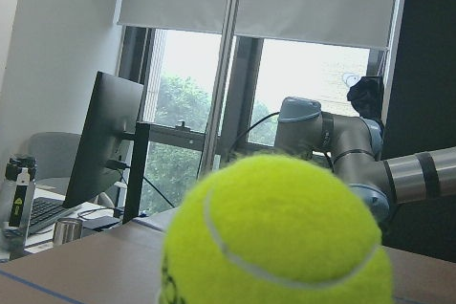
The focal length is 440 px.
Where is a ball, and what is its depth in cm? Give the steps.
Pixel: (271, 247)
Edges: (164, 241), (380, 241)
Apparent size = 380 - 164 = 216 px
Physical size ≈ 7.5 cm
Distance = focal length · physical size / apparent size = 440 · 7.5 / 216 = 15.3 cm
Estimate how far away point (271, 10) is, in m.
2.615
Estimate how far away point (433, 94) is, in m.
2.150
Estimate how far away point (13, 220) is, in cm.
95.0
